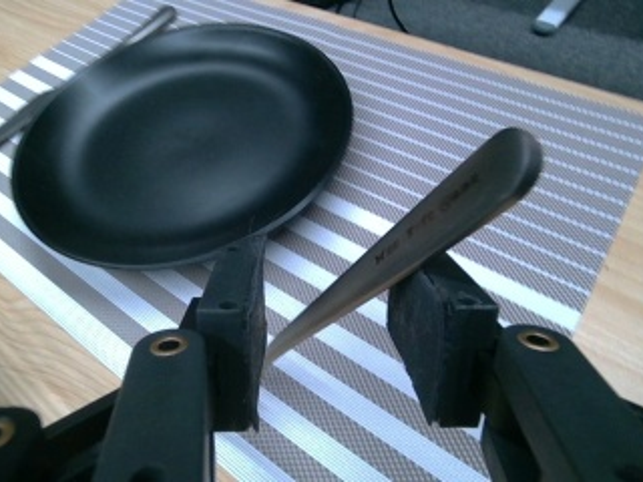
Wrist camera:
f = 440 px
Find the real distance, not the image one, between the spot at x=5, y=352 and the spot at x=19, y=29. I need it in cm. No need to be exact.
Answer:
34 centimetres.
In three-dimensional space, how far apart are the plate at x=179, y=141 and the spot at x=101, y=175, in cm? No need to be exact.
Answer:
5 centimetres.
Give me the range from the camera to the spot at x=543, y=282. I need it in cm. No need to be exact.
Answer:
22 centimetres.
